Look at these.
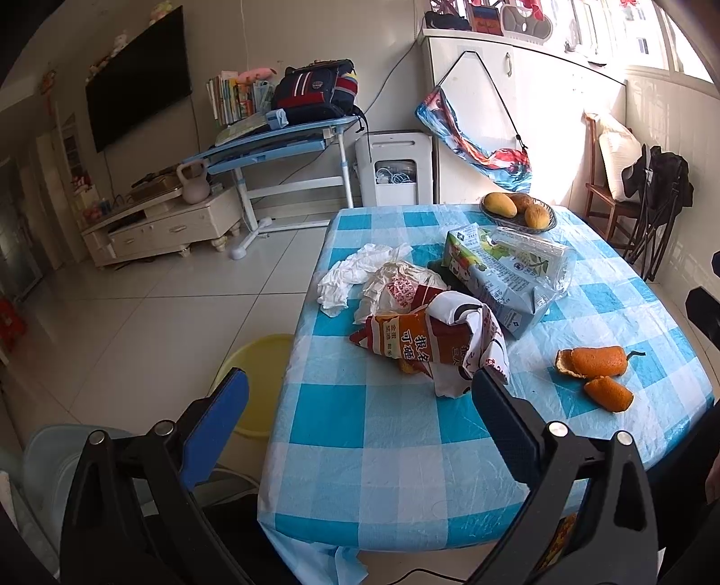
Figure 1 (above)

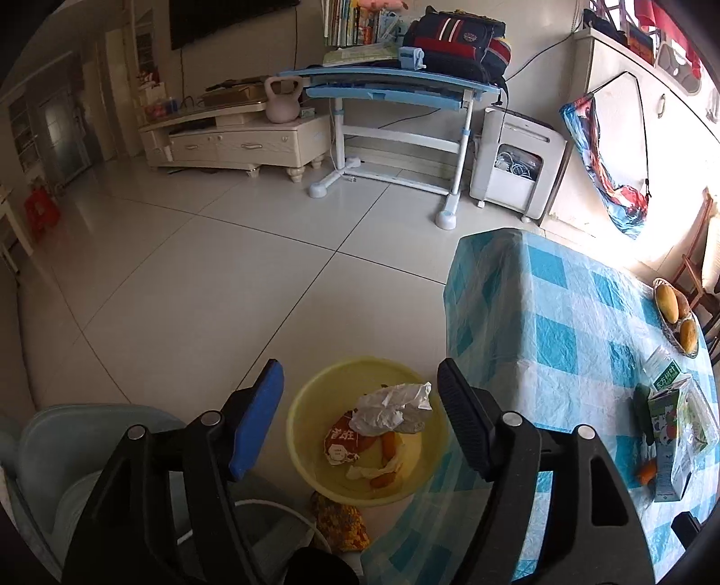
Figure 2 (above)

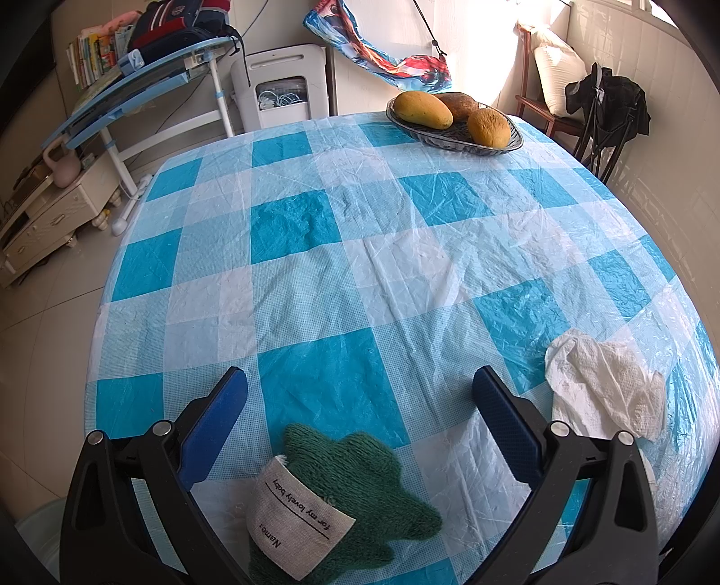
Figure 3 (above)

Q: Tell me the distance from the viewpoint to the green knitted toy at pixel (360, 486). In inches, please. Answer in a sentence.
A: It's roughly 2.7 inches from the lens.
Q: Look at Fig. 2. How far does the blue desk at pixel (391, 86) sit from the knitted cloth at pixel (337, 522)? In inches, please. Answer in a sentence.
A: I get 46.9 inches.
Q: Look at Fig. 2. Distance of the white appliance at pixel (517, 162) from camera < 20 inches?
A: No.
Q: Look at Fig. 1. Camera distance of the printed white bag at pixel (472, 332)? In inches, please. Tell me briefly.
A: Roughly 6.3 inches.
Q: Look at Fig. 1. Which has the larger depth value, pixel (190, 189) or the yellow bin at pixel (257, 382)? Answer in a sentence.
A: Pixel (190, 189) is further.
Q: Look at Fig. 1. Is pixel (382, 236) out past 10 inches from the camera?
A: Yes.
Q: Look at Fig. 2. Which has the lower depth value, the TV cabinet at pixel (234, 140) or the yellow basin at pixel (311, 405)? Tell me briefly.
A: Going with the yellow basin.
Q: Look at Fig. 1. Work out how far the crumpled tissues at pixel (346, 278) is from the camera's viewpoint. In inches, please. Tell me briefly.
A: Looks like 12.4 inches.
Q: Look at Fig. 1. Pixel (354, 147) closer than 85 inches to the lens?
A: Yes.
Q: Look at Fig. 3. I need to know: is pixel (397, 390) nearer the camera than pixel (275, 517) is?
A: No.
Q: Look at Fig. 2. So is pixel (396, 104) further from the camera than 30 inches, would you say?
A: Yes.
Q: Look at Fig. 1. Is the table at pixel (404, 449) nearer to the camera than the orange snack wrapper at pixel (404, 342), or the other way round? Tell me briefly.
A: Closer: the table
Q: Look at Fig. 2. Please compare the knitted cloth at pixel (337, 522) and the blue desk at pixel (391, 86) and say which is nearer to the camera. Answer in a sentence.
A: Pretty sure it's the knitted cloth.
